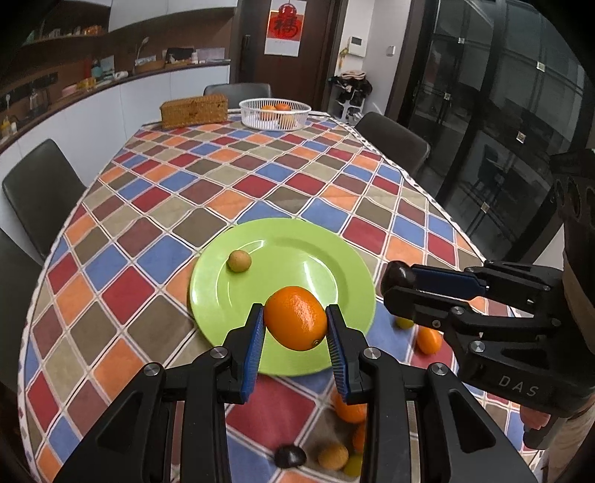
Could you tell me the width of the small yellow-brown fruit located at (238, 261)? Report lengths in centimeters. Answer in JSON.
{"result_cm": 3.1}
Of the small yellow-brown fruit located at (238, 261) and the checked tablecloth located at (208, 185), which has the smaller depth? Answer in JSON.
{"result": "small yellow-brown fruit"}
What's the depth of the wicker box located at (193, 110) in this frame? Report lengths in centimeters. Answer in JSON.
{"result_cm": 65.0}
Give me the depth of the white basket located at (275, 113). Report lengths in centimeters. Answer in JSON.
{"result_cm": 61.7}
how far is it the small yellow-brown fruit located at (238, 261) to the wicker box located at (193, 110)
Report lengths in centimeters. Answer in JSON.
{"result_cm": 71.3}
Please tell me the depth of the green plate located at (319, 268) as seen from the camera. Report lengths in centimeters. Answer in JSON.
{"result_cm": 30.6}
